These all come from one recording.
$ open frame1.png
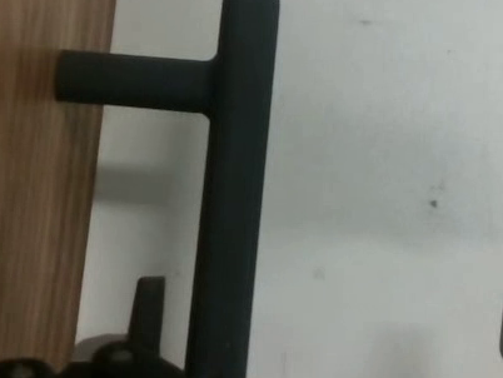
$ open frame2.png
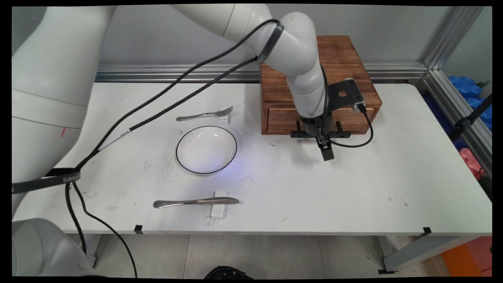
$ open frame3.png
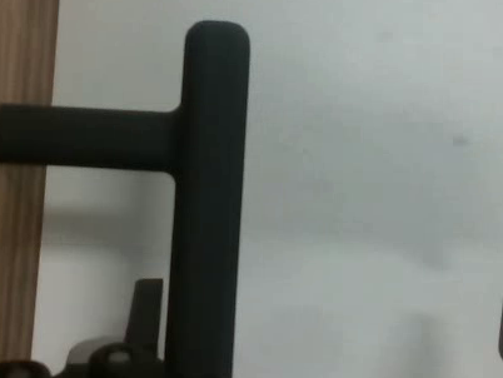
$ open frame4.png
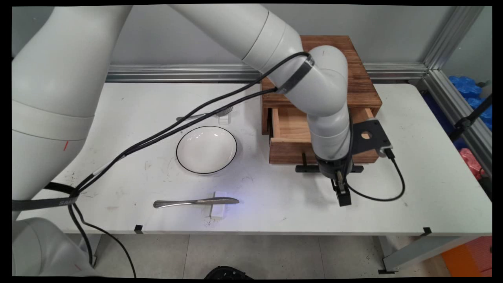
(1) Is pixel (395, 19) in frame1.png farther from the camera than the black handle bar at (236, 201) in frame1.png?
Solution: Yes
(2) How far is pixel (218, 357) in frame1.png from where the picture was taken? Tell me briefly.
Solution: Depth: 0.176 metres.
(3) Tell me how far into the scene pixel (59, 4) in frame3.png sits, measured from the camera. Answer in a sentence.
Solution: It's about 0.236 metres away.
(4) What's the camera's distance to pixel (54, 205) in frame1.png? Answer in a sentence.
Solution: It's roughly 0.203 metres from the lens.
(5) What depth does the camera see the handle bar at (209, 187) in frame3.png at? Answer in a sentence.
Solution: The camera is 0.140 metres from the handle bar at (209, 187) in frame3.png.
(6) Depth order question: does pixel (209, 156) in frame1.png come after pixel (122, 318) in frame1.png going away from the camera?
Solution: No
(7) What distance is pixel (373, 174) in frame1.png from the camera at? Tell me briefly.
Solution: 0.254 metres from the camera.
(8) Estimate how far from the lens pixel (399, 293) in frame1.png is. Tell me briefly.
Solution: Maybe 0.249 metres.
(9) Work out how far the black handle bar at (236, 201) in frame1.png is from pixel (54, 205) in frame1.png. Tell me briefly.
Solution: About 0.054 metres apart.
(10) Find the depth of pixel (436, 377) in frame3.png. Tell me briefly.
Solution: Close to 0.241 metres.
